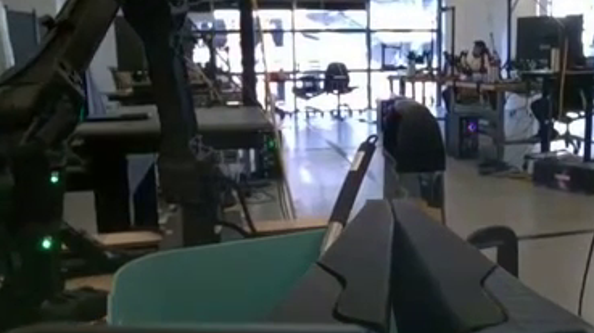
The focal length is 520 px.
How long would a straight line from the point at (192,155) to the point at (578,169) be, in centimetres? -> 391.2 centimetres or so.
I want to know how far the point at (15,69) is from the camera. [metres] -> 0.522 metres, roughly.
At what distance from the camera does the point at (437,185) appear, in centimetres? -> It's roughly 59.1 centimetres from the lens.
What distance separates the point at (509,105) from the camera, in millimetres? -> It's roughly 4832 millimetres from the lens.
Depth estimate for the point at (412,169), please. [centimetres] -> It's 58.4 centimetres away.
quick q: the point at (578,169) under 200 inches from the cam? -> yes
